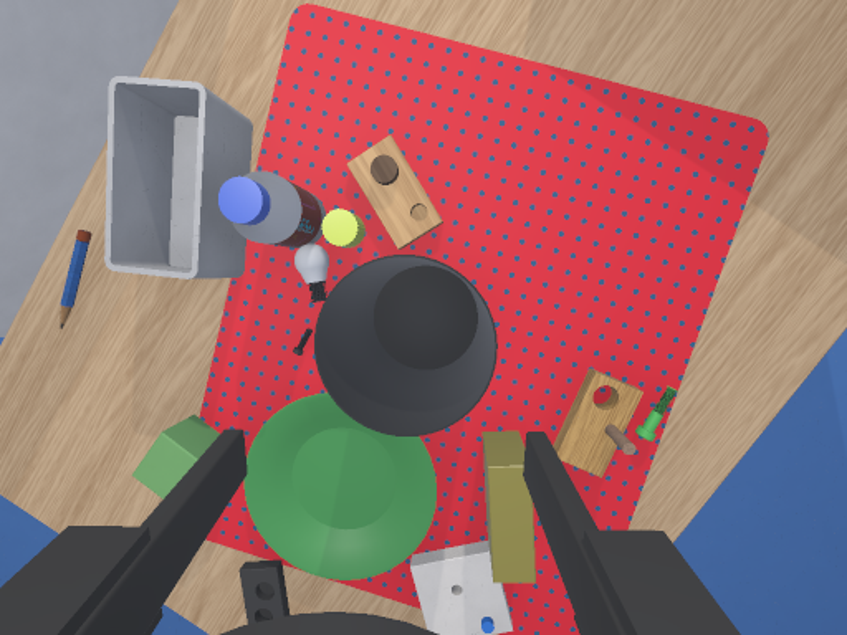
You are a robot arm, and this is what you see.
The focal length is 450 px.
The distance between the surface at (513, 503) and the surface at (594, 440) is 0.097 m.
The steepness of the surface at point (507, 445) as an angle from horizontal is 90°.
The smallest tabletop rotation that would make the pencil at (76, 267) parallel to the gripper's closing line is 72°.
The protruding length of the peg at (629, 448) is 0.041 m.
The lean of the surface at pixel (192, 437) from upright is 0°.
